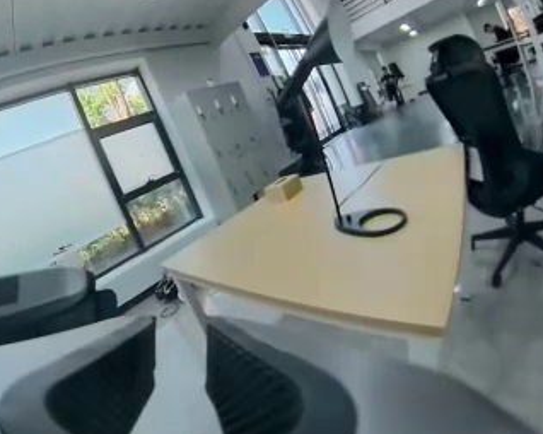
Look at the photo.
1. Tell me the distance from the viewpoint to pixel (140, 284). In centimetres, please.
Pixel (140, 284) sits about 235.7 centimetres away.
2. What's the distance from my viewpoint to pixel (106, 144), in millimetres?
It's 2291 millimetres away.
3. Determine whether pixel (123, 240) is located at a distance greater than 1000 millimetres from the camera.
Yes.
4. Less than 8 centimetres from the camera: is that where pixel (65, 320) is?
No.
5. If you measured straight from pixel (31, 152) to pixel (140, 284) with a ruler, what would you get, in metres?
Roughly 1.764 metres.
